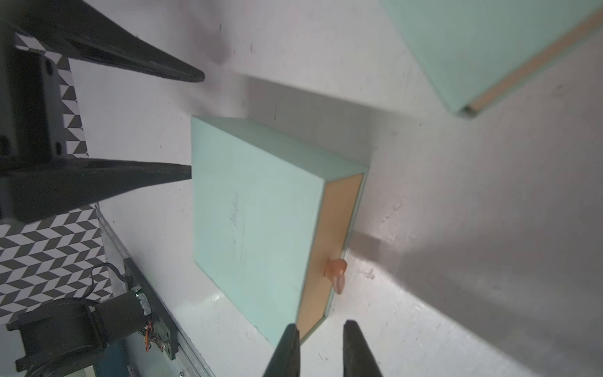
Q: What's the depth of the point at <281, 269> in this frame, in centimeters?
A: 9.9
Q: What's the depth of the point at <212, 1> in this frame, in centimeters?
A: 14.1
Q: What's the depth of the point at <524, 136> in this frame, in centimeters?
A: 7.2
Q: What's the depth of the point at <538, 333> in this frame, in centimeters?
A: 7.7
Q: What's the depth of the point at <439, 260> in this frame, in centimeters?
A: 9.2
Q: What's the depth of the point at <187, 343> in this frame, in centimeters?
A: 27.6
